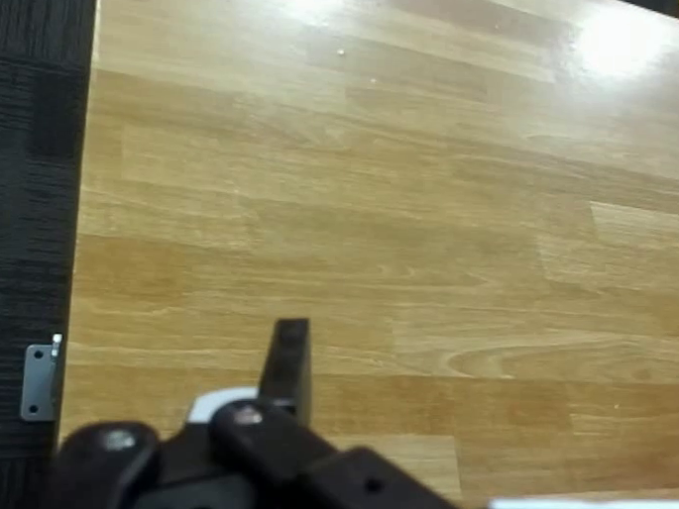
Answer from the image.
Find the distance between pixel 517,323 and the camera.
36.0 cm
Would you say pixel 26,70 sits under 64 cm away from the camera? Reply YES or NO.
NO
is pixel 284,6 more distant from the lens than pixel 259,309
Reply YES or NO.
YES
